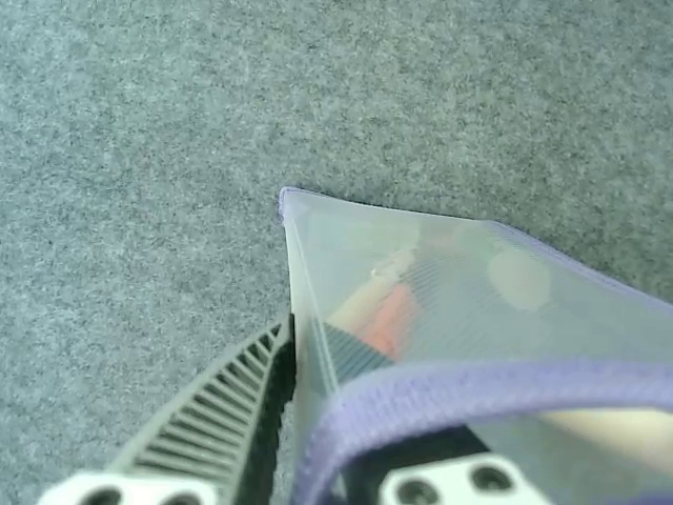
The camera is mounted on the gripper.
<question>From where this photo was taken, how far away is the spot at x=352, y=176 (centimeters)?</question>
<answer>Around 28.1 cm.</answer>
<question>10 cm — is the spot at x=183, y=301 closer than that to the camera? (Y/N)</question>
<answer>N.</answer>
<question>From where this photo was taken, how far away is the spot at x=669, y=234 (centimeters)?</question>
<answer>Around 28.4 cm.</answer>
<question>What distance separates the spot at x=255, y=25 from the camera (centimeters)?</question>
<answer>Around 29.0 cm.</answer>
